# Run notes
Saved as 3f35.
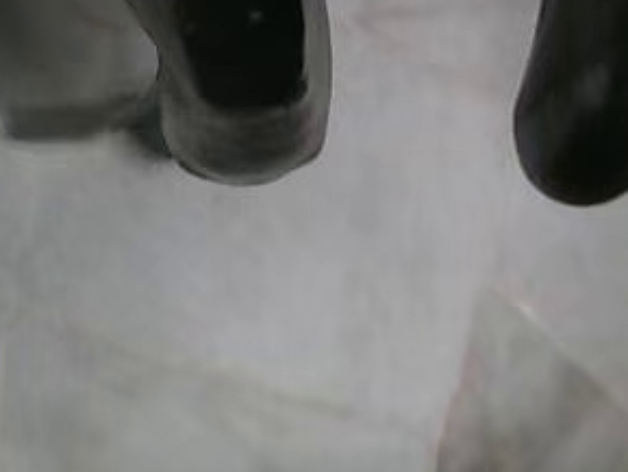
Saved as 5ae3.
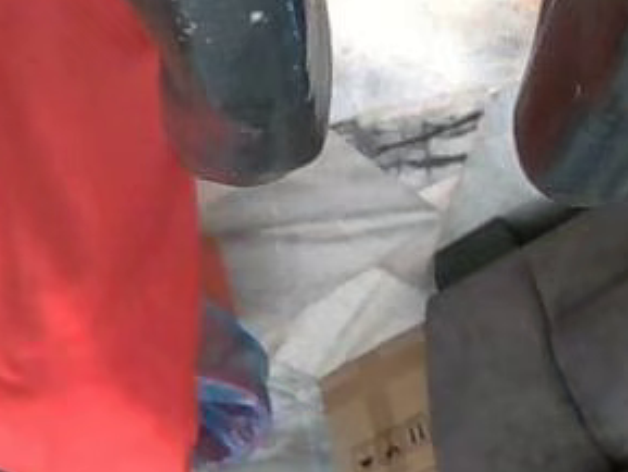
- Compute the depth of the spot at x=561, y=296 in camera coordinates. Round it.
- 1.12 metres
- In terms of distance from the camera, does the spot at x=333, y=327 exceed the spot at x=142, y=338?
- yes
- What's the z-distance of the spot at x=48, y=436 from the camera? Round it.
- 0.56 metres
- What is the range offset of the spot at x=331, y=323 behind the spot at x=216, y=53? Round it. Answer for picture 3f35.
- 0.55 metres
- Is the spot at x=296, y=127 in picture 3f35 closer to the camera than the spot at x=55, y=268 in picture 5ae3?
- yes
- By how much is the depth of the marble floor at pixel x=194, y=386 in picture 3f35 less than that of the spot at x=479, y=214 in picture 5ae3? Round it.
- 0.65 metres
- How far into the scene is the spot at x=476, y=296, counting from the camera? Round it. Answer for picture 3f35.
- 0.63 metres
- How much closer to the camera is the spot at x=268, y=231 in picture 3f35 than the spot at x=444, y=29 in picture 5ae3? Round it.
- 0.37 metres
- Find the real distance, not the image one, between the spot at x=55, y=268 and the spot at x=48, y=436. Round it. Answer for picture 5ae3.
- 0.11 metres
